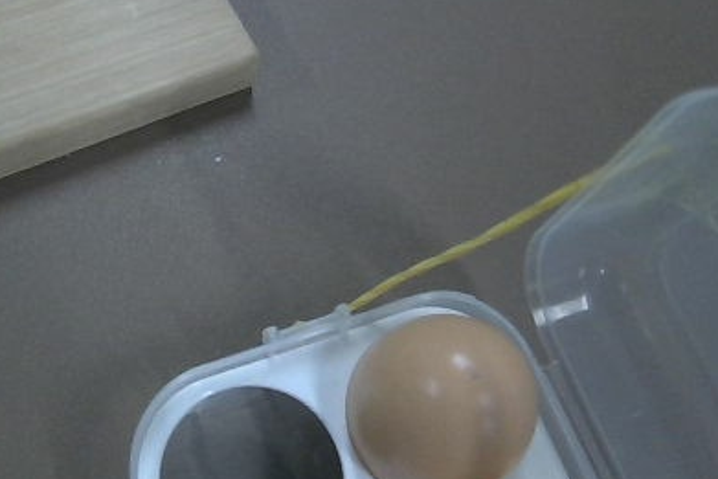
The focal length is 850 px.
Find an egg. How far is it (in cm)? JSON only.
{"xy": [443, 399], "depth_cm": 18.0}
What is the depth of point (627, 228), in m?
0.192
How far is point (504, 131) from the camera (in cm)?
28.2
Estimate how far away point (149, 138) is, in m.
0.257
